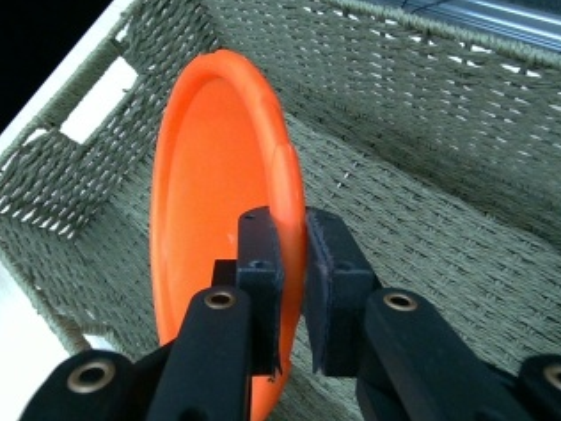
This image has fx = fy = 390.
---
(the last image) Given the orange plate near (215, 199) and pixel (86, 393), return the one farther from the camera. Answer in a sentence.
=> Between pixel (86, 393) and the orange plate near (215, 199), the one that lies farther from the camera is the orange plate near (215, 199).
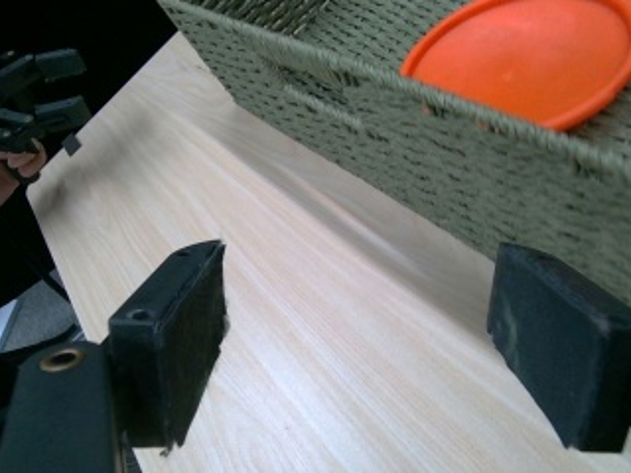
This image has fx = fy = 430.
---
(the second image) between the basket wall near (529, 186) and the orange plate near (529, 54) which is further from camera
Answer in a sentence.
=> Measured from the camera, the farther of the basket wall near (529, 186) and the orange plate near (529, 54) is the orange plate.
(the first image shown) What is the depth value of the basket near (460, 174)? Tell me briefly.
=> The basket near (460, 174) sits 11.6 in from the camera.
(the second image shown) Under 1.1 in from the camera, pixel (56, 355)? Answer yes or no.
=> no
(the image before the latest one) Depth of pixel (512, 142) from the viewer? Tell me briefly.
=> Pixel (512, 142) has a depth from the camera of 9.7 in.
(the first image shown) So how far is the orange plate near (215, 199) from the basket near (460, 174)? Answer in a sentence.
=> The straight-line distance between the orange plate near (215, 199) and the basket near (460, 174) is 7.6 in.
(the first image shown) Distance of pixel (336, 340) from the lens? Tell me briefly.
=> The distance between the lens and pixel (336, 340) is 3.0 in.
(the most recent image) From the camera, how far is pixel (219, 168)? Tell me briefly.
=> The distance from the camera to pixel (219, 168) is 15.8 in.
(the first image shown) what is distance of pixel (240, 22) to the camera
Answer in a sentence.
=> Relative to the camera, pixel (240, 22) sits at a depth of 12.8 in.
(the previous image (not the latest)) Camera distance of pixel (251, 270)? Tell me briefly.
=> Along the camera's viewing axis, pixel (251, 270) is 2.9 in out.
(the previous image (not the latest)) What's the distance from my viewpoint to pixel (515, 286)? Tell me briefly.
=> The depth of pixel (515, 286) is 10.3 in.
